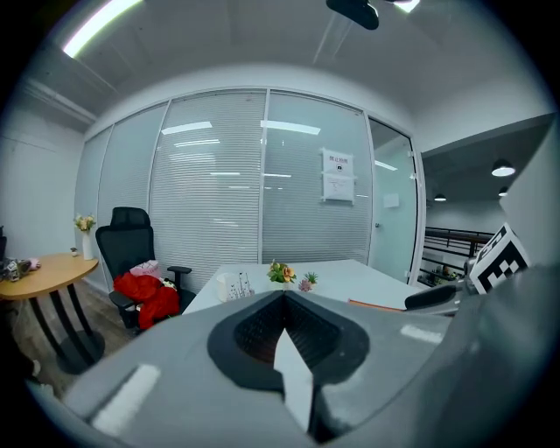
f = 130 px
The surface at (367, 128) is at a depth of 109.0 centimetres.
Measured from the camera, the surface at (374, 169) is 113.0 centimetres away.
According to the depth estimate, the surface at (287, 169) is 103.8 centimetres from the camera.
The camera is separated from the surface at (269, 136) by 99.8 centimetres.
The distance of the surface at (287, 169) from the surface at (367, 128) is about 107.2 centimetres.
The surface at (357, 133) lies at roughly 109.3 centimetres from the camera.
